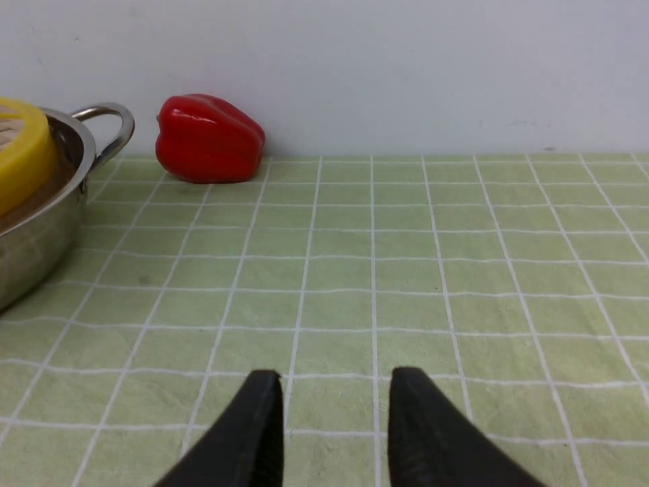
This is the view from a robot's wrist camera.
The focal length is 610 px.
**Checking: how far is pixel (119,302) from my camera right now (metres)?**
Roughly 0.413 metres from the viewpoint.

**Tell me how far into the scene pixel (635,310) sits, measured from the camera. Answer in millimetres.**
381 millimetres.

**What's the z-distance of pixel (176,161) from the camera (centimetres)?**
About 53.8 centimetres.

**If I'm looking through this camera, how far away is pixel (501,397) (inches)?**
The camera is 12.8 inches from pixel (501,397).

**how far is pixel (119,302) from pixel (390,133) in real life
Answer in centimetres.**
About 29.8 centimetres.

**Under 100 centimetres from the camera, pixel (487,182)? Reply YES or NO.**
YES.

